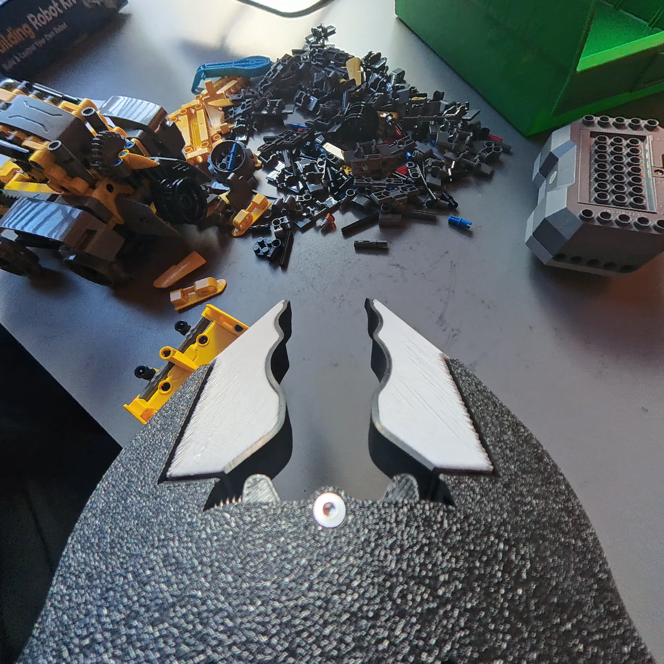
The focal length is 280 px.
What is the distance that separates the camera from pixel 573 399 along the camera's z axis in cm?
14.7

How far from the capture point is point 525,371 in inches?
6.13

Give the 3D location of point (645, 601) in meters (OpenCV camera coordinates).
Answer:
(0.128, 0.110, 0.114)

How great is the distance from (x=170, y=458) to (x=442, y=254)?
191 mm

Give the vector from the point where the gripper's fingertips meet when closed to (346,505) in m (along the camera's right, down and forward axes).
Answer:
(0.003, 0.047, -0.100)

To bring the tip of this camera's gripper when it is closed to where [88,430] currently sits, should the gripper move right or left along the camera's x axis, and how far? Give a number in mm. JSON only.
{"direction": "left", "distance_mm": 227}

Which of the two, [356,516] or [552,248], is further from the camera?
[552,248]

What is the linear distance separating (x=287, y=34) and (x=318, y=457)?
491mm

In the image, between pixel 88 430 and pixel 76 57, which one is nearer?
pixel 88 430

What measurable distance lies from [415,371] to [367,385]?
0.246 feet

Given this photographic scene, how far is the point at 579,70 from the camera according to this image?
0.175m

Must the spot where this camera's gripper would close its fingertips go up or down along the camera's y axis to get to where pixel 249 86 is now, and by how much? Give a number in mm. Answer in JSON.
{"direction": "up", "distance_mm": 258}

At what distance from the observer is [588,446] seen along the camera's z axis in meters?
0.138

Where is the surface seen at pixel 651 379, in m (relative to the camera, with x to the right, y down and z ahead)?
(0.168, 0.025, 0.147)

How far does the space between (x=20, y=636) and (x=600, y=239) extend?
1.430ft

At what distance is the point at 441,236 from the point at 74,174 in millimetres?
240

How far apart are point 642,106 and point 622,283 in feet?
0.602

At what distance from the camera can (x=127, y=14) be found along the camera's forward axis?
1.426 ft

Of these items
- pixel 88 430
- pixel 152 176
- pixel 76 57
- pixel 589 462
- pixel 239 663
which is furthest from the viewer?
pixel 76 57

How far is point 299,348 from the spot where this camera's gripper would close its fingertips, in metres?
0.040

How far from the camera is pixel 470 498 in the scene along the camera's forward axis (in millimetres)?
57

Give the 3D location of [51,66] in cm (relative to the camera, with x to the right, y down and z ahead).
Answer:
(-39.0, -36.8, 38.7)

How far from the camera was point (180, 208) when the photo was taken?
192mm

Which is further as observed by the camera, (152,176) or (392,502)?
(152,176)

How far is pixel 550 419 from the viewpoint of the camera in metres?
0.145

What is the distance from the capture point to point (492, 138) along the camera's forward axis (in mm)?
228

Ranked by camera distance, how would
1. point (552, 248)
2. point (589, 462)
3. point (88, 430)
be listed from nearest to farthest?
point (589, 462) → point (552, 248) → point (88, 430)
